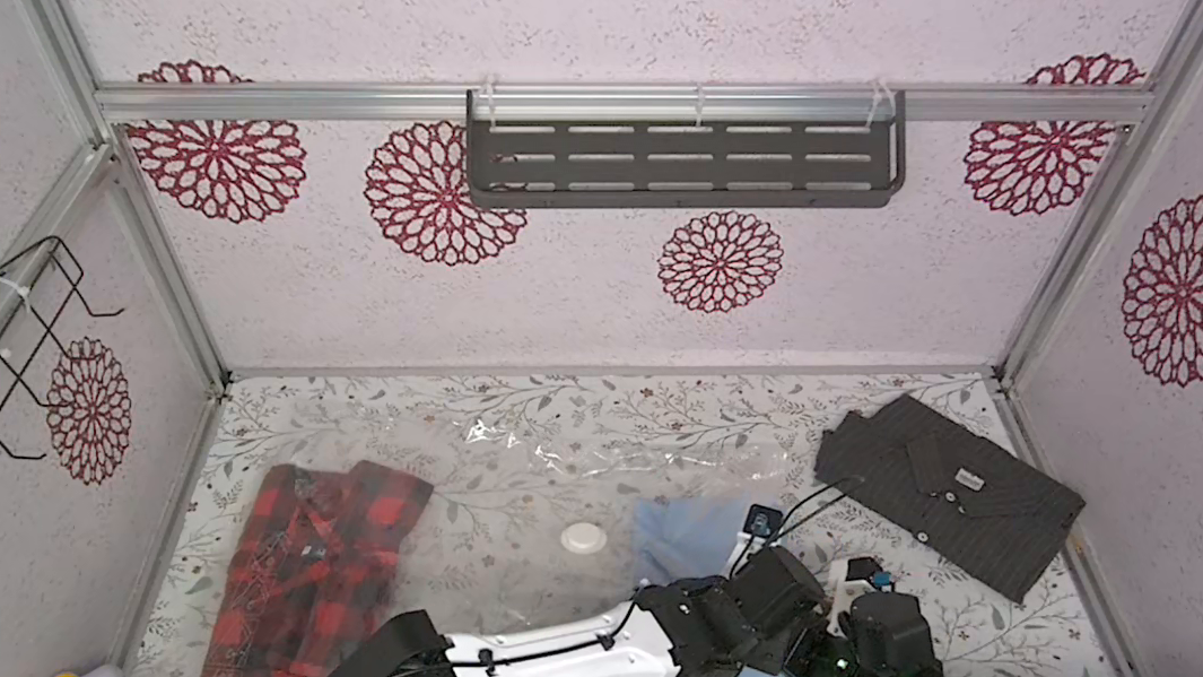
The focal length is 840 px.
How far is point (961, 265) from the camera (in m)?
1.143
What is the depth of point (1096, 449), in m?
1.096
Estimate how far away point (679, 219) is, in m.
1.094
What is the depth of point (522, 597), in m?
1.013
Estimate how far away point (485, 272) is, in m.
1.151
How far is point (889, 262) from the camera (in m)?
1.149
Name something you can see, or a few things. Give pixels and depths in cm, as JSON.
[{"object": "dark grey striped folded shirt", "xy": [932, 476], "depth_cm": 109.5}]
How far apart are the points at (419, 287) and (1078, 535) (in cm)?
94.7
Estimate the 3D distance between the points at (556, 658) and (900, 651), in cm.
33.4
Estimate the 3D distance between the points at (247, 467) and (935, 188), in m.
0.964
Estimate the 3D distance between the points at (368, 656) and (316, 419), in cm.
73.9
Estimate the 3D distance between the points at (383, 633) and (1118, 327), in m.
0.997
